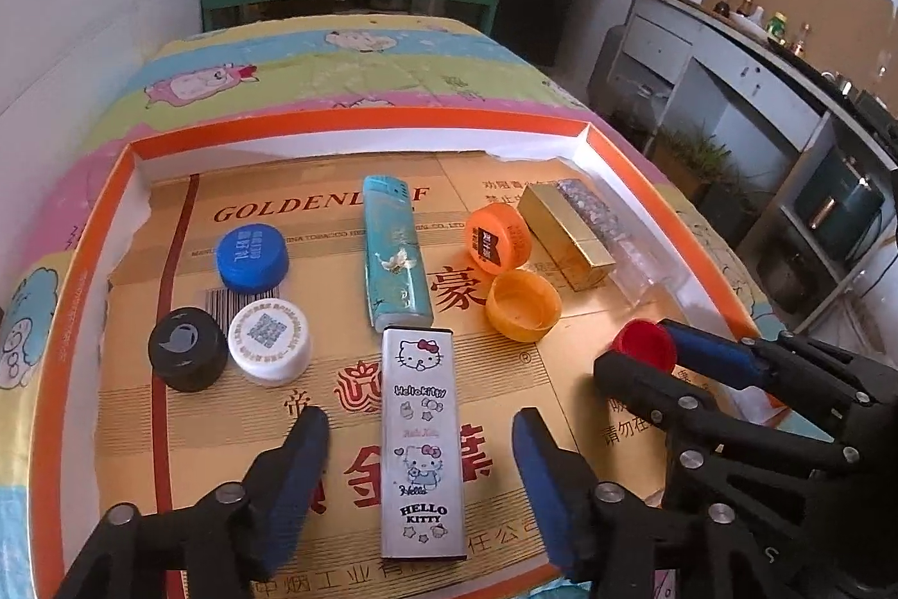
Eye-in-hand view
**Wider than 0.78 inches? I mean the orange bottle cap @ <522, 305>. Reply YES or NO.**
YES

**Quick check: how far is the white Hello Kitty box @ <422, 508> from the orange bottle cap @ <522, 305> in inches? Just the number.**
3.5

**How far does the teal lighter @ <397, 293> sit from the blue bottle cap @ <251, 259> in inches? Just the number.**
2.3

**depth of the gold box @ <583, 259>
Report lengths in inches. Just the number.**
6.7

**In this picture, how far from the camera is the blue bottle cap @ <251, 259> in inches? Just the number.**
5.7

